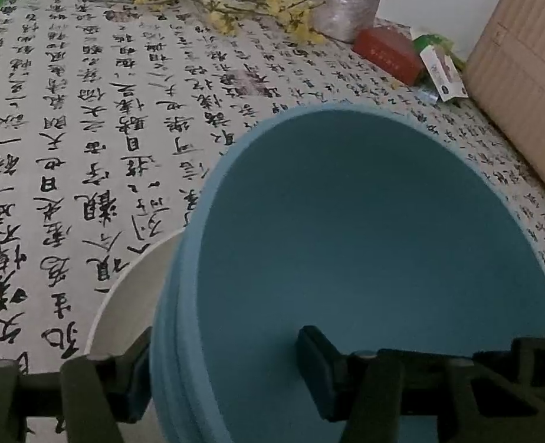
Input: From this vantage point, how far off is the spot at x=465, y=9?
Output: 82.3cm
Input: How far is the spot at x=160, y=199 from me, looking through this camera?
Output: 30.6cm
Input: How far does the spot at x=318, y=204 lie from the point of view of this shot?
Output: 17.5cm
Input: What's the depth of the spot at x=234, y=176 in this frame?
Output: 12.6cm
